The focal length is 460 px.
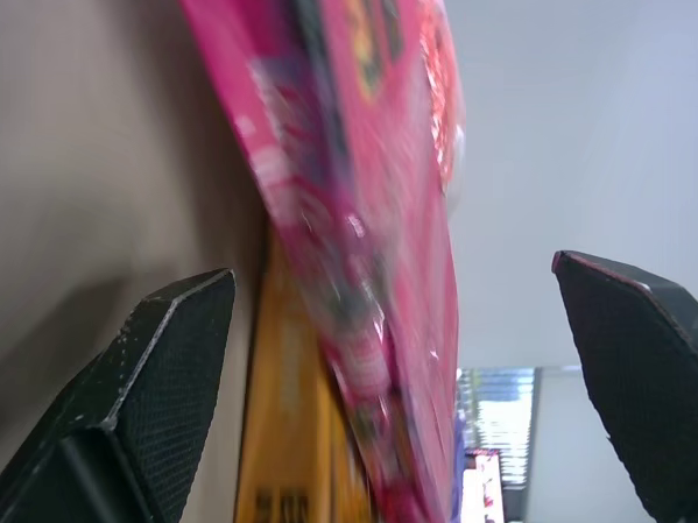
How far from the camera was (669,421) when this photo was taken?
0.219 feet

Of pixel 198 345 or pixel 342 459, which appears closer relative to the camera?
pixel 198 345

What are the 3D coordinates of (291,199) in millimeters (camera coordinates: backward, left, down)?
(-95, 12, -13)

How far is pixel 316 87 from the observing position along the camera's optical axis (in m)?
0.08

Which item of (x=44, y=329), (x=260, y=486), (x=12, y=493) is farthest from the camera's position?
(x=260, y=486)

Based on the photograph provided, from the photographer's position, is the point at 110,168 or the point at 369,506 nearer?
the point at 110,168

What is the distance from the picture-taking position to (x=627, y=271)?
0.08m

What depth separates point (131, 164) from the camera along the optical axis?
94 mm

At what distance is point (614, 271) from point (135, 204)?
94 millimetres

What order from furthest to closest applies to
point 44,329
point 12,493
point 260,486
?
point 260,486 → point 44,329 → point 12,493

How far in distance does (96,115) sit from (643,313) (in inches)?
4.01

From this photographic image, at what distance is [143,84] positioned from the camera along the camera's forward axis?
0.316 feet

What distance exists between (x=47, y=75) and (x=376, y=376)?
0.325 ft

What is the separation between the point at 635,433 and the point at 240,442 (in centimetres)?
10.1

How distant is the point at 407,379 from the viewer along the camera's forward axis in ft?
0.45

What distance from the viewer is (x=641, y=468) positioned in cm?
7.4

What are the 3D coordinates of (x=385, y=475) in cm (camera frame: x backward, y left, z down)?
(-15.6, -1.2, 7.3)

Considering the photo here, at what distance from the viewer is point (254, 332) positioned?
0.14 m

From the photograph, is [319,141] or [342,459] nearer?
[319,141]

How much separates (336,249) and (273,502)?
7.7cm

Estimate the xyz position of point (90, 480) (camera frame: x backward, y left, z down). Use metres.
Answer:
(-0.059, 0.033, 0.028)

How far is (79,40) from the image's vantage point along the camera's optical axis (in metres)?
0.08

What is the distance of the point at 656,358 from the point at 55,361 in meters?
0.10
